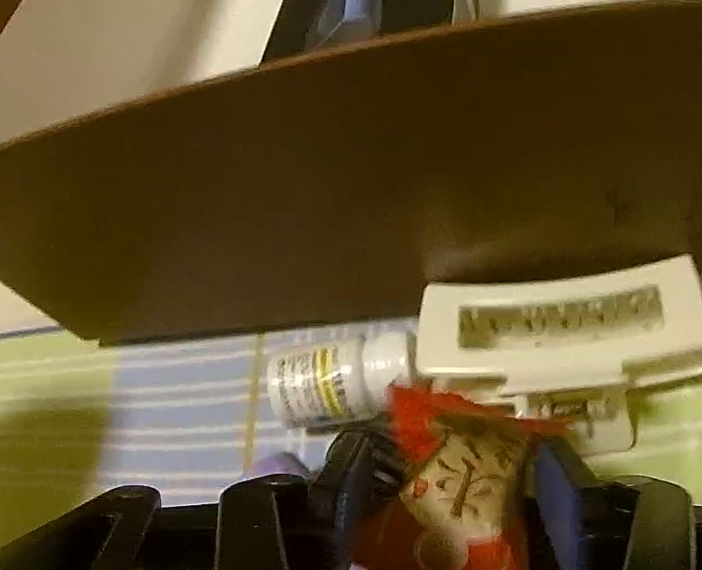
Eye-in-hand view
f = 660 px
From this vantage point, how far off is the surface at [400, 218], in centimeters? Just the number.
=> 18.1
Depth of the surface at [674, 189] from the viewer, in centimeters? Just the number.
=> 15.8
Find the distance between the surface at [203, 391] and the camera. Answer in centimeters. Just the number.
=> 25.4
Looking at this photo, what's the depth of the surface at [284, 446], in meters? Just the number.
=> 0.230
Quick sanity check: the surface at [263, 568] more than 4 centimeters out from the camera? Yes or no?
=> Yes
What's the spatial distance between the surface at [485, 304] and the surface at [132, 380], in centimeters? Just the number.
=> 15.3
